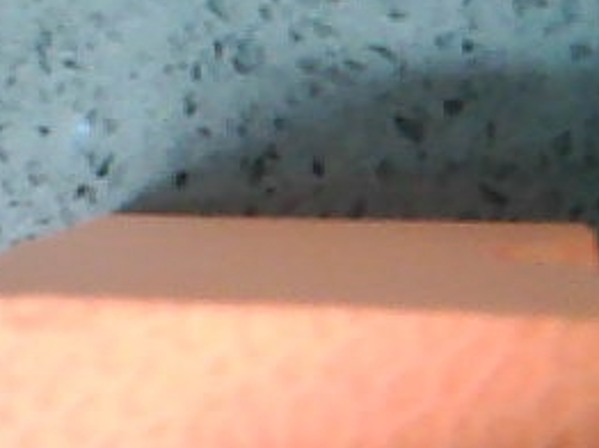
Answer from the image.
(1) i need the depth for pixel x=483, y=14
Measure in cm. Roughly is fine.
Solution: Estimated at 14 centimeters.
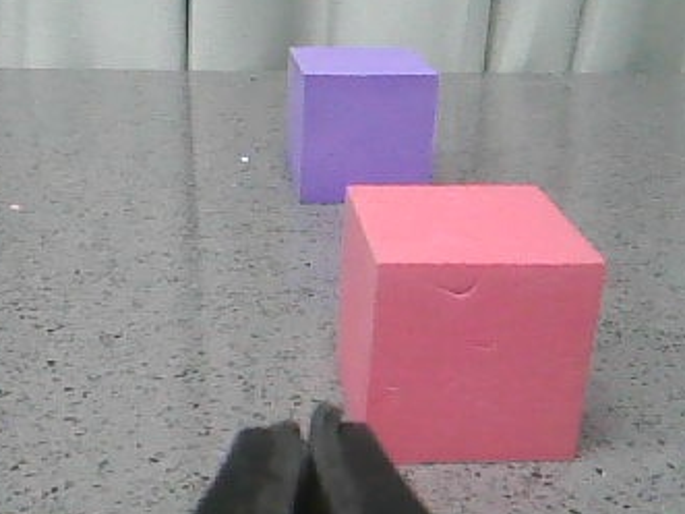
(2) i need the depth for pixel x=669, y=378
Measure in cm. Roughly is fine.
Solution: Estimated at 33 centimeters.
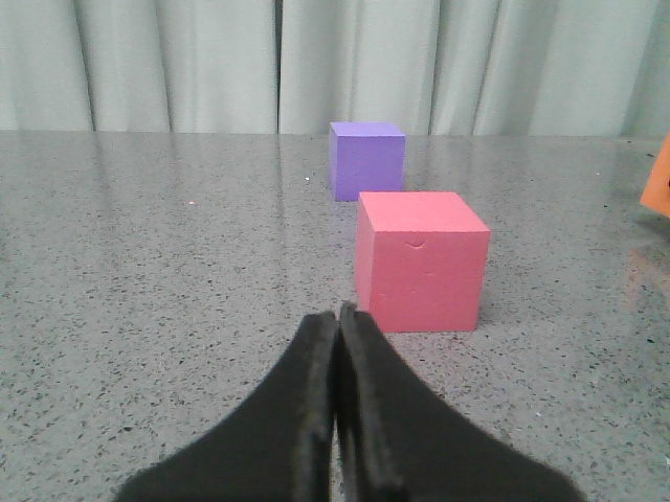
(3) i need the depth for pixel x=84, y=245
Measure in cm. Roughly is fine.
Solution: Estimated at 37 centimeters.
